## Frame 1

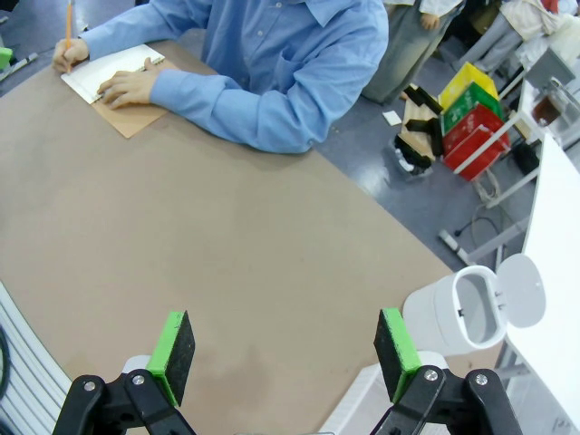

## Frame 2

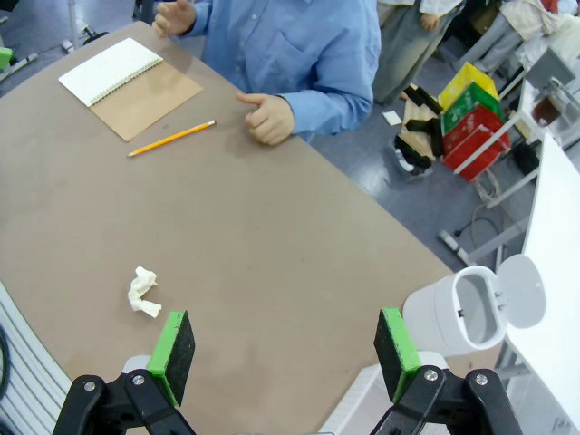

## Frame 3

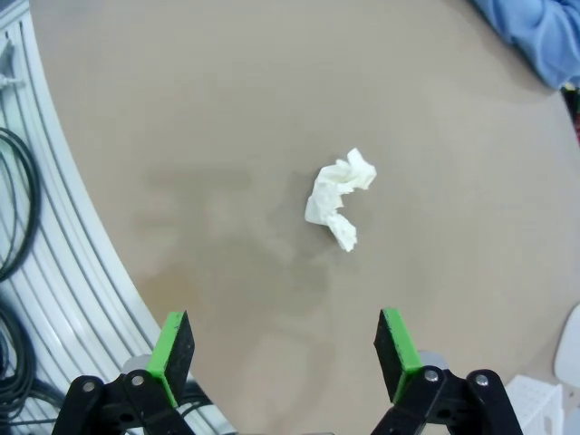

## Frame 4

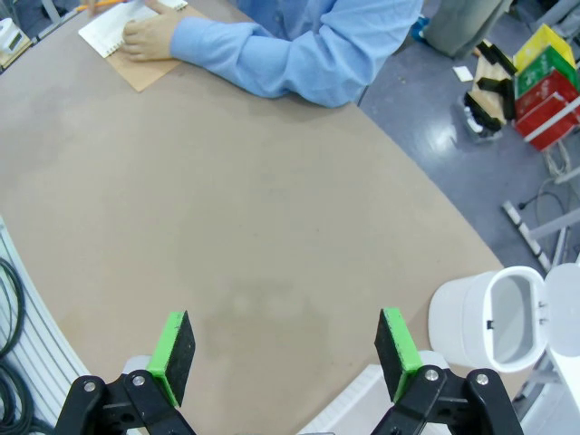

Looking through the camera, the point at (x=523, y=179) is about 165 centimeters away.
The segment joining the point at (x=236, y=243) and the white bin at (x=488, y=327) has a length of 35 centimeters.
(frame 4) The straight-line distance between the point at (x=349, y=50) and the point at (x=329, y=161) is 18 centimeters.
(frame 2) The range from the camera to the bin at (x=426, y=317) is 48 centimeters.
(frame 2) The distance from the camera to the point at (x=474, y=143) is 192 centimeters.
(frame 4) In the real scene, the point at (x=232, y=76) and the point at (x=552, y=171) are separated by 223 centimeters, point to point.
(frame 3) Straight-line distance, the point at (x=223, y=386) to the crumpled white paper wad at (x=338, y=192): 19 centimeters.
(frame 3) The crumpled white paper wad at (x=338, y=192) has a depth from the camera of 23 centimeters.
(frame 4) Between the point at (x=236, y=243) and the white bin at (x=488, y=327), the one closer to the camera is the white bin at (x=488, y=327).
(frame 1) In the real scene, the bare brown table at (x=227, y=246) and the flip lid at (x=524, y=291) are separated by 47 centimeters, point to point.
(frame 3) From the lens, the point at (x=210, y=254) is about 25 centimeters away.
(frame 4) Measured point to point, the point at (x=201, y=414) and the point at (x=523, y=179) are 208 centimeters apart.
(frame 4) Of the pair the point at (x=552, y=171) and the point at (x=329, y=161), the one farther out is the point at (x=552, y=171).
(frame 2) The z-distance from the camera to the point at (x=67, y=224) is 45 centimeters.
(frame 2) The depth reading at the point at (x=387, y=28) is 168 centimeters.
